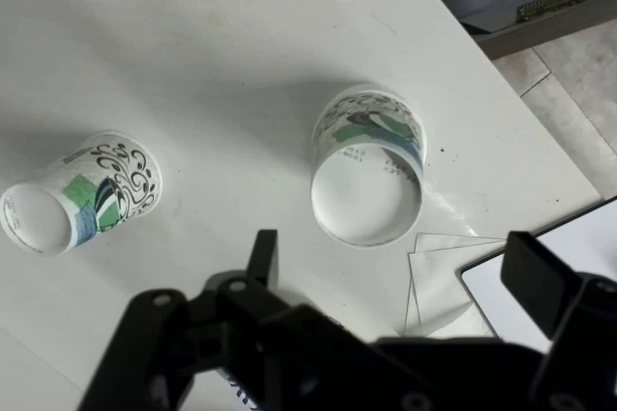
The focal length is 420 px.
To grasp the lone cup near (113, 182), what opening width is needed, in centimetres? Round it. 7
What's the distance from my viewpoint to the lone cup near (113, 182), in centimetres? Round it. 35
